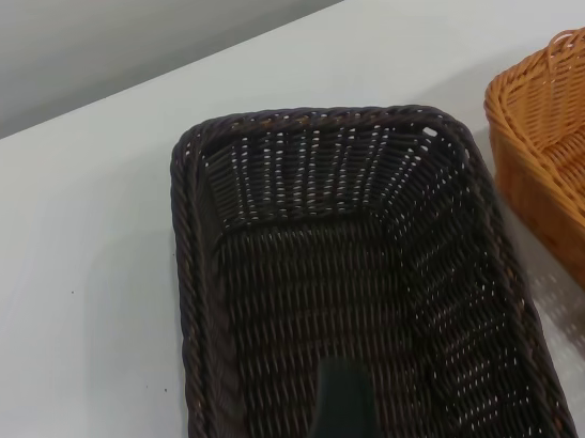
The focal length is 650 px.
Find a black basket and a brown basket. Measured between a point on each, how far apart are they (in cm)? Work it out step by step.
Black basket: pixel (328, 263), depth ≈ 49.9 cm
Brown basket: pixel (543, 135), depth ≈ 53.4 cm
Offset in the image plane ≈ 20.5 cm
Depth offset = 53.4 − 49.9 = 3.5 cm
Total distance = √(offset in the image plane² + depth offset²) = √(20.5² + 3.5²) = 20.8 cm
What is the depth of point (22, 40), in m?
0.588
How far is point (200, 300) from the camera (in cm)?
39.0
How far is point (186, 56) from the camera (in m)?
0.685
